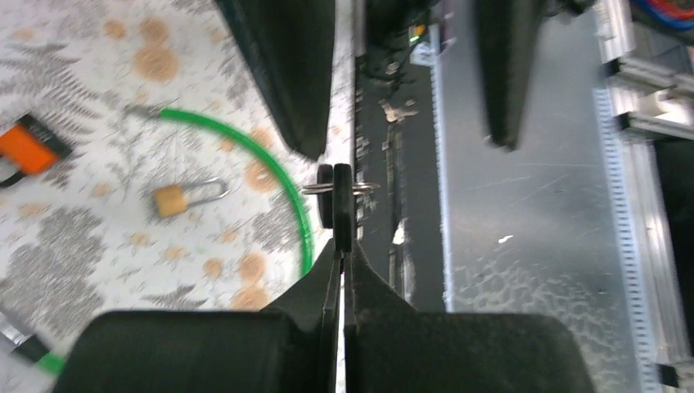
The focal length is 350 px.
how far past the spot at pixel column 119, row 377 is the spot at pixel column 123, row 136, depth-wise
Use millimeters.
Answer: 337mm
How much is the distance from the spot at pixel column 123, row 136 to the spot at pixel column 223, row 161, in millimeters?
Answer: 103mm
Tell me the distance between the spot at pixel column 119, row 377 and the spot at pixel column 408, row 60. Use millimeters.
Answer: 534mm
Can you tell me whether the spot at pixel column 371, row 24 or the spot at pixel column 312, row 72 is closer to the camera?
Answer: The spot at pixel column 312, row 72
